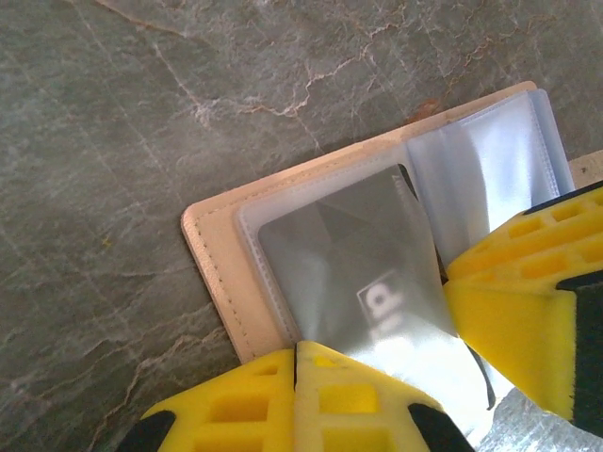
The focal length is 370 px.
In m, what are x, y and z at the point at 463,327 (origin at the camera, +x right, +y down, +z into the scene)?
(0.051, 0.031, 0.112)

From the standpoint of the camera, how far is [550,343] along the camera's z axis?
0.084 m

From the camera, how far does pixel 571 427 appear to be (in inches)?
6.23

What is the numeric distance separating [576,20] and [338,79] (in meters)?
0.171

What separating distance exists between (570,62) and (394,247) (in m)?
0.164

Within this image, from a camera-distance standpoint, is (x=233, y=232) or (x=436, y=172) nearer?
(x=233, y=232)

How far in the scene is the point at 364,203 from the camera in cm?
11.0

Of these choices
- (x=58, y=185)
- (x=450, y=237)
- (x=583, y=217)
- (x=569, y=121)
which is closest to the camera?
(x=58, y=185)

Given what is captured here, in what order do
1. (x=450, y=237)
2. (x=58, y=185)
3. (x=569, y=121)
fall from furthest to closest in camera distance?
(x=569, y=121) > (x=450, y=237) > (x=58, y=185)

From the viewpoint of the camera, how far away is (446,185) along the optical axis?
128mm

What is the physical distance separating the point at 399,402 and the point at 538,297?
0.146 feet

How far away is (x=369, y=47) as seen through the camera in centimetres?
12.4

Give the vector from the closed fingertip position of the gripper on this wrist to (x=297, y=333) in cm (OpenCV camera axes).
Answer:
(-0.1, -0.7, 0.4)

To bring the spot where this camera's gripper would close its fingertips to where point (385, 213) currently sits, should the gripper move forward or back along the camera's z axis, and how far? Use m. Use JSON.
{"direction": "forward", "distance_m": 0.019}

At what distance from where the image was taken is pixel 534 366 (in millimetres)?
90

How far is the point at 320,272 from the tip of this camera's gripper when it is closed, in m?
0.024

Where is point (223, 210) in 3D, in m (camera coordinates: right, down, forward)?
(-0.018, -0.004, 0.093)

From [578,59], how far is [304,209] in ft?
0.636

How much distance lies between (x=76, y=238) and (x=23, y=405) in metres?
0.033

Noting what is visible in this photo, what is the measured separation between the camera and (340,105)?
0.378ft

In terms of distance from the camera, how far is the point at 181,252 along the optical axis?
8.8cm

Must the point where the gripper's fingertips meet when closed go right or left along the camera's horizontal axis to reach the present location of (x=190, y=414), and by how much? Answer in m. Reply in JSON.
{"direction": "left", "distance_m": 0.019}

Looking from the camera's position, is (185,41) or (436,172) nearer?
(185,41)

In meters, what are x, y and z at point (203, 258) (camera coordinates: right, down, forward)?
(-0.023, 0.008, 0.089)

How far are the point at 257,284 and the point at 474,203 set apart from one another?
0.284 ft

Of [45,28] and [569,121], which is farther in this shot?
[569,121]

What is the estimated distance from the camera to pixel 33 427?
71 mm
